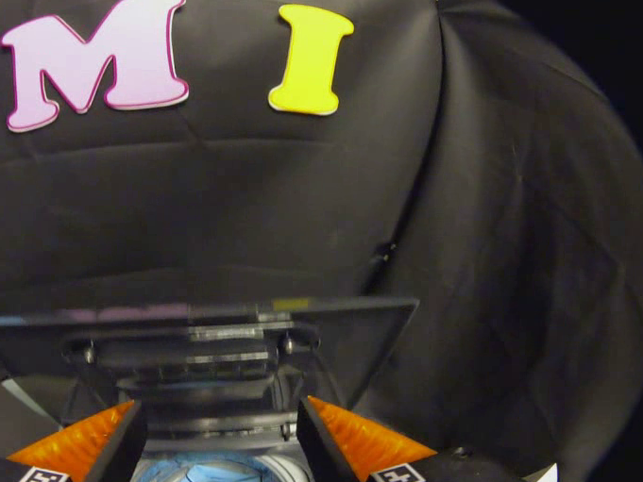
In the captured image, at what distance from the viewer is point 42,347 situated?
5.81 inches

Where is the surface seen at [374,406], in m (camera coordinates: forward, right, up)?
(0.946, 0.232, -0.641)

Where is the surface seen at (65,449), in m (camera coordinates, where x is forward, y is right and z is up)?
(0.055, -0.084, -0.084)

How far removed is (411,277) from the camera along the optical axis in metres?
0.828

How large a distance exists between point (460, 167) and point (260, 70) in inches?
18.96

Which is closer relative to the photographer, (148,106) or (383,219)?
(148,106)

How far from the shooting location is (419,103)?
2.155ft

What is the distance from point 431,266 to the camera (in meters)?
0.768

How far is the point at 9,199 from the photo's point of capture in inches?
15.23

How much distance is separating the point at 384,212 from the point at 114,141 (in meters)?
0.659

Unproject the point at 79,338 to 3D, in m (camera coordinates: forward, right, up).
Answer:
(0.157, -0.165, -0.075)

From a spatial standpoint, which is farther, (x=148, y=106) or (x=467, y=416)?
(x=467, y=416)

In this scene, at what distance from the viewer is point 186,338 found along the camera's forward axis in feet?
0.604

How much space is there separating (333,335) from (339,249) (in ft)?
1.980

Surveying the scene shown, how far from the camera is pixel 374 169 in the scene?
729 millimetres

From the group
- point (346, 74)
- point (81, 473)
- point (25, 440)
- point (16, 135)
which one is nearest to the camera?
point (81, 473)

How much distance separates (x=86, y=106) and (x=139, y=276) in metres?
0.469

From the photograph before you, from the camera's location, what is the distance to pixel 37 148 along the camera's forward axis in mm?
376

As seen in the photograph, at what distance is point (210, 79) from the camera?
47.0 centimetres

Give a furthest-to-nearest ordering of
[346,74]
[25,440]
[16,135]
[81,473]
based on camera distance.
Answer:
[346,74], [16,135], [25,440], [81,473]

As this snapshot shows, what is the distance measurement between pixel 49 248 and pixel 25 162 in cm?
24.1

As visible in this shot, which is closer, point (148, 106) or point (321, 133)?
point (148, 106)

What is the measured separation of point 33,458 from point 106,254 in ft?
2.131
